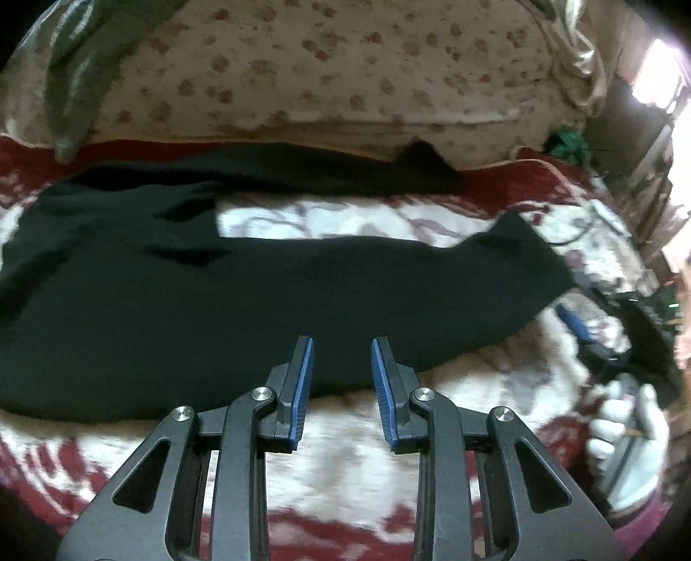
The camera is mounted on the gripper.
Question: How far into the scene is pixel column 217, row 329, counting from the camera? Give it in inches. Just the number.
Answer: 5.7

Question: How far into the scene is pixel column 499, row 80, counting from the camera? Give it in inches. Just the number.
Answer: 14.7

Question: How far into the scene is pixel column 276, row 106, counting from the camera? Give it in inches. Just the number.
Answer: 12.4

